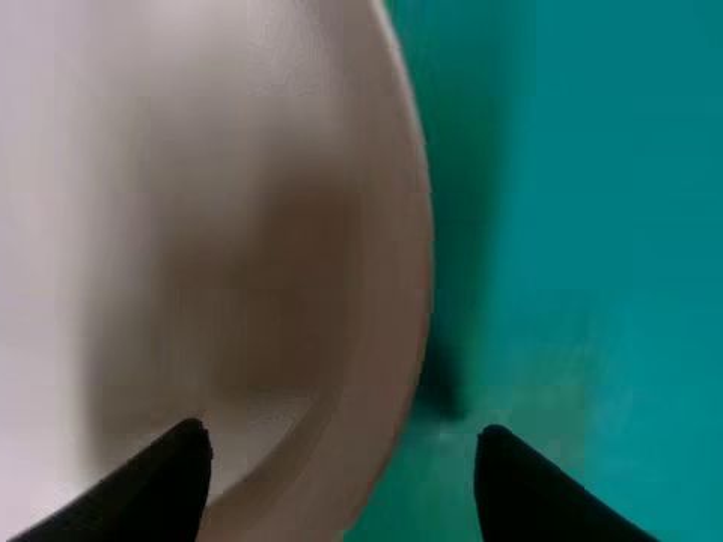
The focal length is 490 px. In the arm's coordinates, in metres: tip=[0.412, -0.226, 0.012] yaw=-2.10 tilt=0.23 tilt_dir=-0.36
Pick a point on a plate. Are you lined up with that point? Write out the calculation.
Plate: pixel (88, 226)
Where the gripper would land: (341, 425)
Offset right in the image ≈ -0.051 m
Offset up in the image ≈ 0.041 m
Image right, in the arm's axes = (cos(yaw), sin(yaw)) = (cos(-2.10), sin(-2.10)) = (-0.505, -0.863)
Image up, in the arm's axes = (-sin(yaw), cos(yaw)) = (0.863, -0.505)
Move = offset right × image right + offset up × image up = -0.051 × (-0.505, -0.863) + 0.041 × (0.863, -0.505) = (0.061, 0.023) m
Target = tip + move = (0.412, -0.226) + (0.061, 0.023) = (0.473, -0.203) m
Distance to move = √(0.061² + 0.023²) = 0.065 m
Lined up (within 0.02 m)? 0.065 ≥ 0.02, so no
